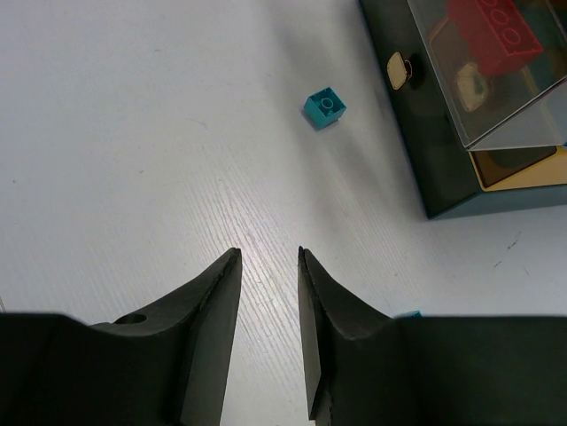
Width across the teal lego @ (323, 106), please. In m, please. about 0.038 metres
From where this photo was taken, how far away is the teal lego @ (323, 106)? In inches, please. about 14.6 inches
